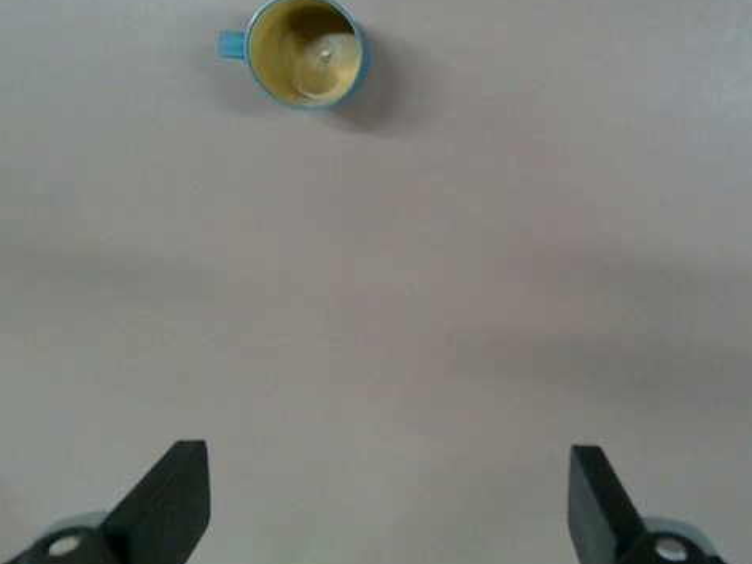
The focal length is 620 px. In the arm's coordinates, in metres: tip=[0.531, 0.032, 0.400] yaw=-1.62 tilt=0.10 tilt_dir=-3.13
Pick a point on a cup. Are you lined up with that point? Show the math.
Cup: pixel (301, 45)
Going straight down, the gripper lands at: (415, 206)
Error right in the image ≈ -0.094 m
Error up in the image ≈ 0.142 m
Image right, in the arm's axes = (cos(yaw), sin(yaw)) = (cos(-1.62), sin(-1.62)) = (-0.049, -0.999)
Image up, in the arm's axes = (-sin(yaw), cos(yaw)) = (0.999, -0.049)
Move = error right · image right + error up · image up = -0.094 · (-0.049, -0.999) + 0.142 · (0.999, -0.049) = (0.146, 0.087) m
Target = tip + move = (0.531, 0.032) + (0.146, 0.087) = (0.677, 0.119) m
Length of the move = √(0.146² + 0.087²) = 0.170 m
Lined up (within 0.02 m)? 0.170 ≥ 0.02, so no
